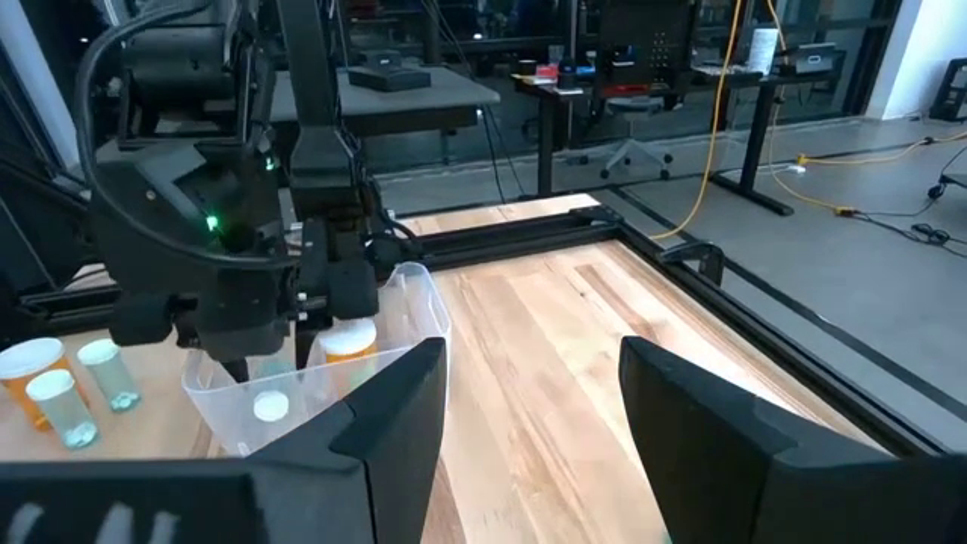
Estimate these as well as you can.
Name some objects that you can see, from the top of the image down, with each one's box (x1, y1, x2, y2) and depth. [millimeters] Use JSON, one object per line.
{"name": "office chair", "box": [594, 0, 698, 180], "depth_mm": 2165}
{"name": "black electronic device", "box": [778, 42, 837, 77], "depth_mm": 2590}
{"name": "black electronic device", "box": [348, 50, 432, 92], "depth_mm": 1027}
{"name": "black electronic device", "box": [556, 56, 577, 89], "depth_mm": 2401}
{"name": "clear teal vial", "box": [77, 338, 141, 413], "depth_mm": 393}
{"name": "clear teal vial", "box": [26, 369, 98, 449], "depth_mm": 358}

